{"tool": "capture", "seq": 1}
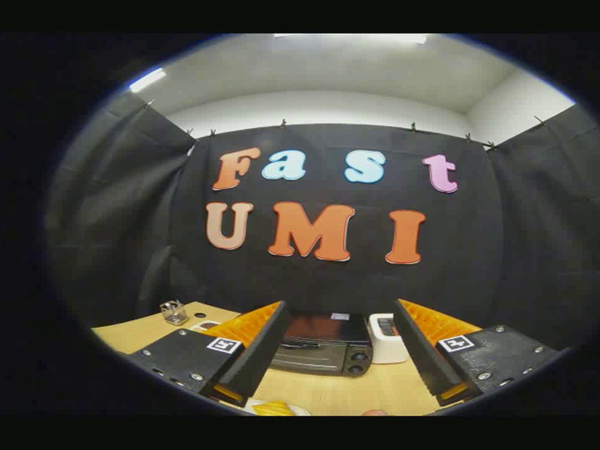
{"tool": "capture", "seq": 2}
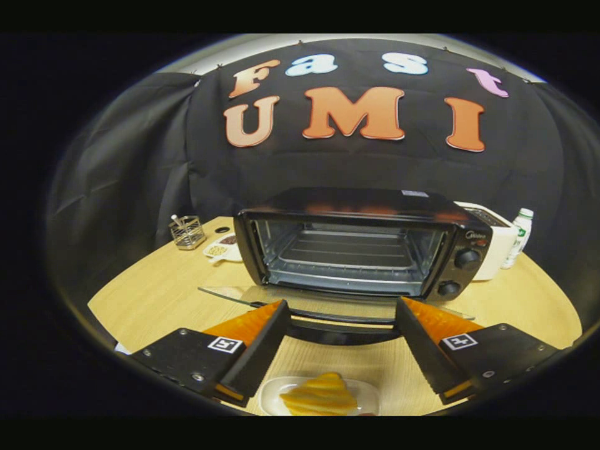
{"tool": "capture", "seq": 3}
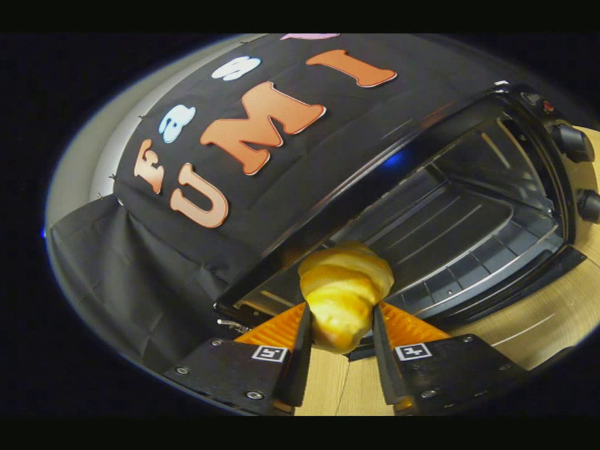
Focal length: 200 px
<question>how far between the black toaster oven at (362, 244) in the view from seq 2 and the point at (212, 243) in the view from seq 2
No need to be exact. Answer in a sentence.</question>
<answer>It's about 45 cm.</answer>
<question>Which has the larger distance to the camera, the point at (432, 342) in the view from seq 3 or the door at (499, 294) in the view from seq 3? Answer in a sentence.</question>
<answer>The door at (499, 294) in the view from seq 3 is further away.</answer>
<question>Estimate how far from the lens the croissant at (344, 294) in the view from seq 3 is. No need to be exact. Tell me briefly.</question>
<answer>Somewhere near 13 cm.</answer>
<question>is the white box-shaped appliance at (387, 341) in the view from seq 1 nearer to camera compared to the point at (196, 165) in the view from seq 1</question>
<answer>Yes</answer>
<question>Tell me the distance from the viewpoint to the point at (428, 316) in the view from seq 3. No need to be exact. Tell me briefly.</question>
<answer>14 cm.</answer>
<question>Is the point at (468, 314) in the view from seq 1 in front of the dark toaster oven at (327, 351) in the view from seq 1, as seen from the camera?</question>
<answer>No</answer>
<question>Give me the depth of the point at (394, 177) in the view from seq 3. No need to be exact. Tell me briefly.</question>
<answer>10 cm, roughly.</answer>
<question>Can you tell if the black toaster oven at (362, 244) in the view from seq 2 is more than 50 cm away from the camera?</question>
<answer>No</answer>
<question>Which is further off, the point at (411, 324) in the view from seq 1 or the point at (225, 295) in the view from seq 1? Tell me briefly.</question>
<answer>the point at (225, 295) in the view from seq 1</answer>
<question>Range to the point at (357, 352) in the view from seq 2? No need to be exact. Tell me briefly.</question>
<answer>Depth: 22 cm.</answer>
